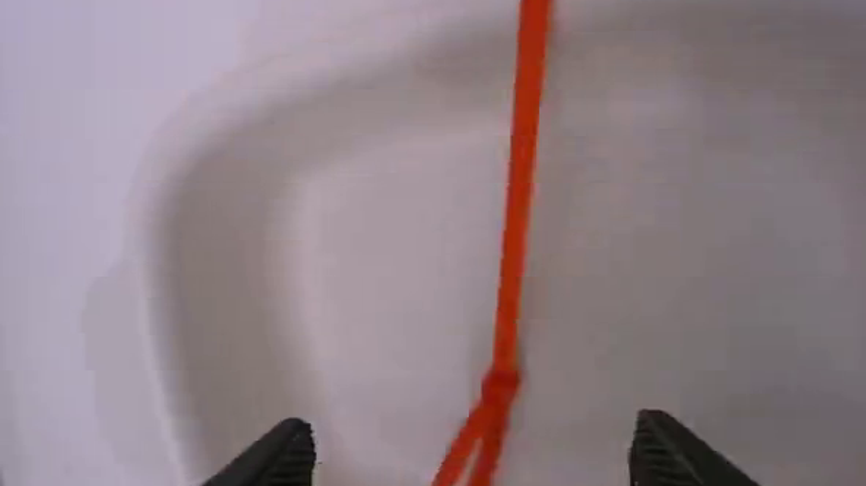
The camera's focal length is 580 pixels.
1. What side-to-side motion aligns the claw with the strap at pixel (484,431)? (in centimeters)
0.3 cm right
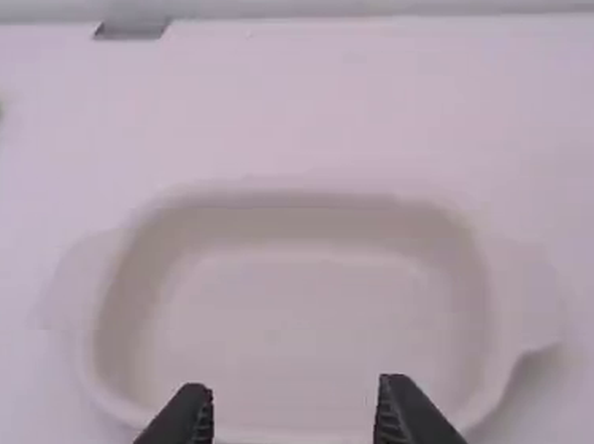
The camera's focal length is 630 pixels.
2. What side-to-side motion aligns the claw with the white round shallow dish at pixel (278,297)? (in centimeters)
0.9 cm left
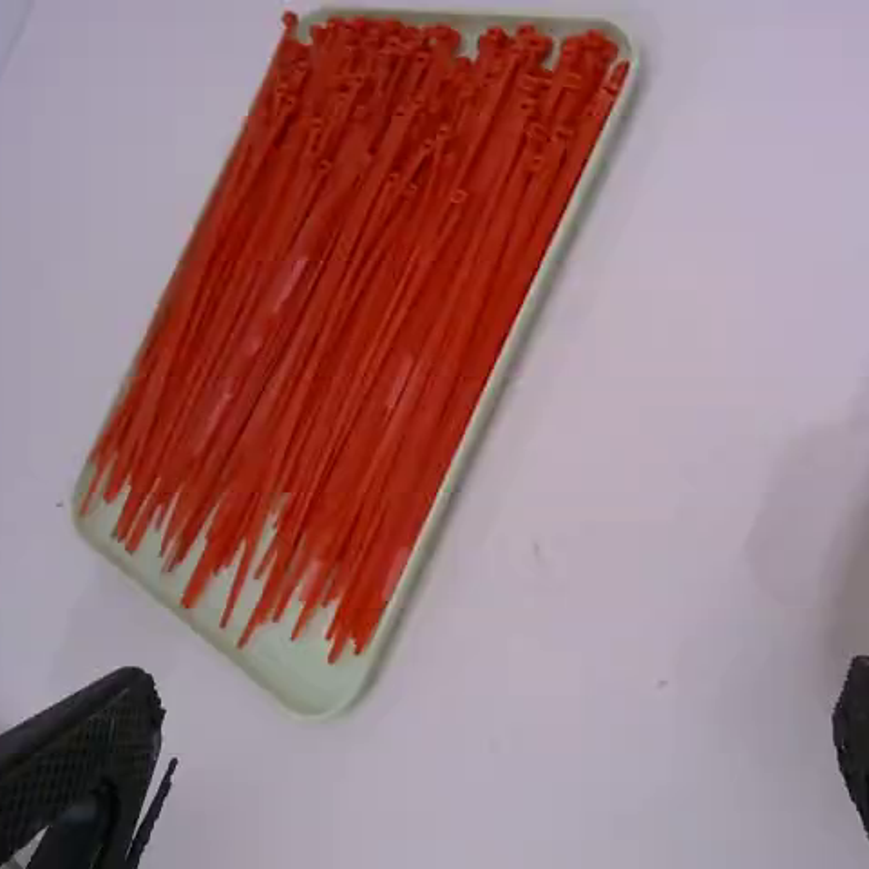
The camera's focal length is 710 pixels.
3. What side-to-side motion aligns the claw with the tray at pixel (315,687)? (in centimeters)
9.1 cm left
